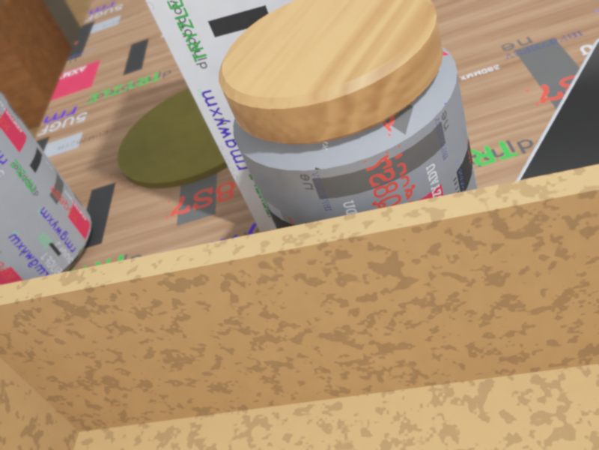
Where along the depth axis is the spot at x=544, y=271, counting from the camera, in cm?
17.0 centimetres
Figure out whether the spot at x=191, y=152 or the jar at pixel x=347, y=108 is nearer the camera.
the jar at pixel x=347, y=108
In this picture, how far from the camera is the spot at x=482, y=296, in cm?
17.8 centimetres
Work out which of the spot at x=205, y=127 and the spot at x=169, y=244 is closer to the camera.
the spot at x=169, y=244
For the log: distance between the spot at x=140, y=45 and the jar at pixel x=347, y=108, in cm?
38.7 centimetres
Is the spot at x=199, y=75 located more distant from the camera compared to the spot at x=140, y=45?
no
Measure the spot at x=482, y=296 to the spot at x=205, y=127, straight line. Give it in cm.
23.3 centimetres
